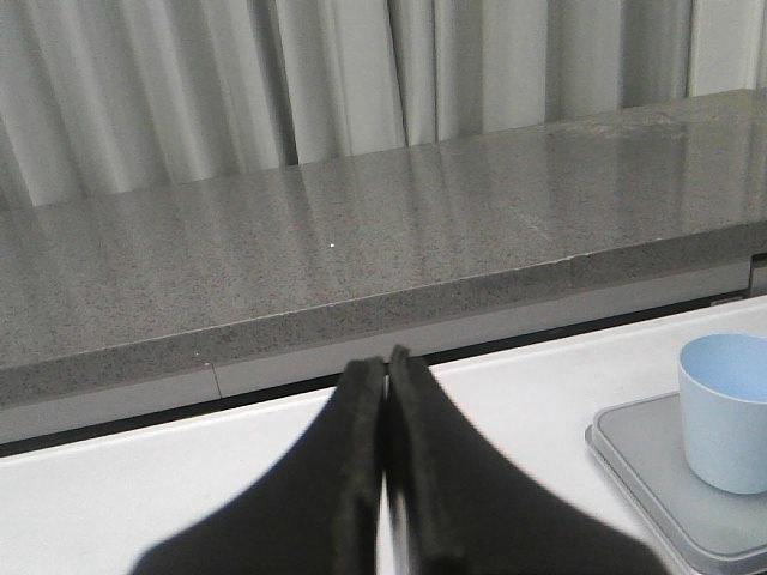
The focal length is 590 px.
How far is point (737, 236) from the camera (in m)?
0.62
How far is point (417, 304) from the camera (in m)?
0.59
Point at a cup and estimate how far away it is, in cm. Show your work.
Pixel: (723, 365)
Edges: (722, 334), (722, 489)
Size in pixels = 489 − 334 = 155 px
Real size ≈ 10.0 cm
Distance = focal length × real size ÷ size in pixels = 590 × 10.0 ÷ 155 = 38.1 cm
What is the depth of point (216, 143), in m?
1.13
